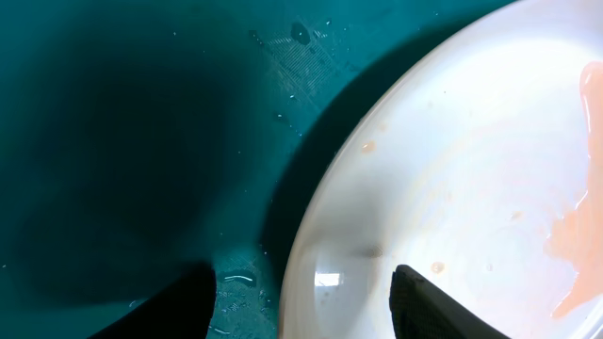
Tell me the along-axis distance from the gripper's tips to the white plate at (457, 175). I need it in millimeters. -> Still 23 mm.
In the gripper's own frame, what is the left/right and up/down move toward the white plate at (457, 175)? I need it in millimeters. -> Move 54 mm right and 24 mm up.
